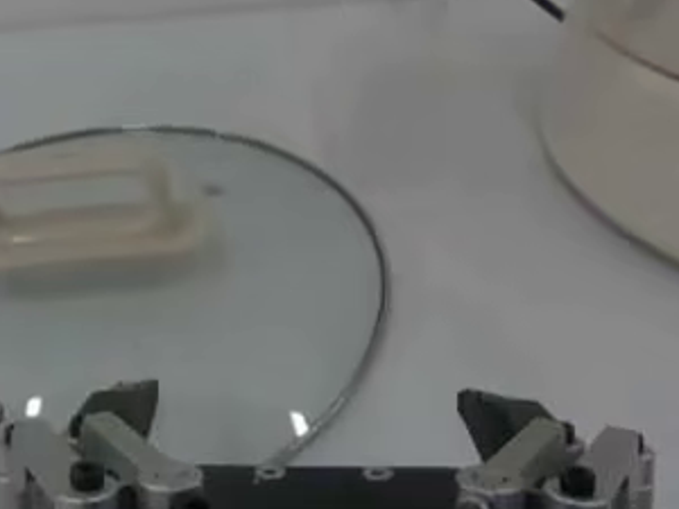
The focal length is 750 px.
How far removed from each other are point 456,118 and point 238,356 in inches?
9.44

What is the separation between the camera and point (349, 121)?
0.473m

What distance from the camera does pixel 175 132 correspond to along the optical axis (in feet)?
1.485

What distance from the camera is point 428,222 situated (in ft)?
1.278

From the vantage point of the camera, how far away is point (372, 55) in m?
0.551

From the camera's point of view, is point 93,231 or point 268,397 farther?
point 93,231

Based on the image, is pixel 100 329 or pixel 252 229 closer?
pixel 100 329

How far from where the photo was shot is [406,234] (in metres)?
0.382

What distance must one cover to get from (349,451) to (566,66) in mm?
235

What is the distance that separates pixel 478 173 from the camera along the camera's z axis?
0.427 metres

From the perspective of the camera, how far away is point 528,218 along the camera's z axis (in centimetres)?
39.4

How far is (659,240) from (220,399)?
0.212m

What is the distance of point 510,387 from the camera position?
0.998 feet

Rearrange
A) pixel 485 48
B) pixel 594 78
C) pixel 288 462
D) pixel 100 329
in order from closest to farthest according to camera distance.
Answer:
pixel 288 462, pixel 100 329, pixel 594 78, pixel 485 48

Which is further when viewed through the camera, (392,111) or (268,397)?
(392,111)

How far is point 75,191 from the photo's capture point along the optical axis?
0.325 m

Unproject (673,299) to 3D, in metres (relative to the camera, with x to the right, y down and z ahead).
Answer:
(0.146, 0.020, 0.345)

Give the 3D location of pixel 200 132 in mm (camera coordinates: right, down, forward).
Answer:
(-87, -75, 453)

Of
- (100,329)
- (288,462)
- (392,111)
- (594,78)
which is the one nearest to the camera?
(288,462)

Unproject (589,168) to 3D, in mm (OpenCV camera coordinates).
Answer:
(122, -43, 380)

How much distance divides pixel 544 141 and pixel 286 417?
254 mm

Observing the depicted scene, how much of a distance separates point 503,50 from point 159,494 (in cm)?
48.2

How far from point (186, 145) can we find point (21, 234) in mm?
138
